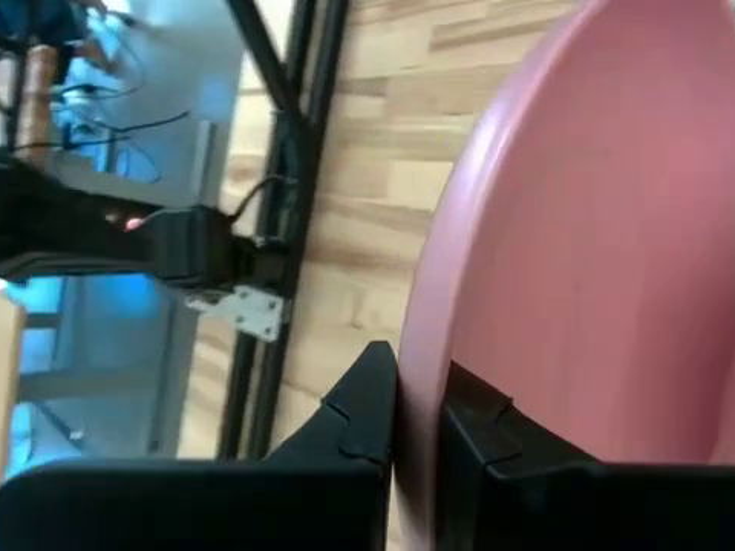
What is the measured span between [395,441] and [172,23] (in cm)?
272.3

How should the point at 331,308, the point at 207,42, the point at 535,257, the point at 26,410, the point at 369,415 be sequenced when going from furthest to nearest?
the point at 26,410
the point at 207,42
the point at 331,308
the point at 535,257
the point at 369,415

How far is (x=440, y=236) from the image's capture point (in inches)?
3.45

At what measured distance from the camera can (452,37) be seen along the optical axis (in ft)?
1.544

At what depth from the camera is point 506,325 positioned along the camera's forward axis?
131 millimetres

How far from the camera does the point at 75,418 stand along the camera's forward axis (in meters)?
2.808

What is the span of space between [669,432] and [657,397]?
0.055 ft

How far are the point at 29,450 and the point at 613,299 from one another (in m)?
4.035

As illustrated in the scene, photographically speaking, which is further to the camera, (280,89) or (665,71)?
(280,89)

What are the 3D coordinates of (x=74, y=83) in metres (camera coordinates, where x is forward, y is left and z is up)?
(2.705, 1.634, 1.071)

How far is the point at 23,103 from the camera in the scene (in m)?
1.583

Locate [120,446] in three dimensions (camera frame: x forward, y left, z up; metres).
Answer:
(2.452, 1.251, -0.864)

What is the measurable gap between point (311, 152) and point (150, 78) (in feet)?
7.445

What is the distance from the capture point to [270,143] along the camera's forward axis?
1.916 ft

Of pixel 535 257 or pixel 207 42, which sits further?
pixel 207 42

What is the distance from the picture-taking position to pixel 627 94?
0.460 ft

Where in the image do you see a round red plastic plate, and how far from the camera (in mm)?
(613, 244), 160 mm

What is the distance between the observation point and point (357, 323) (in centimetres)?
51.5
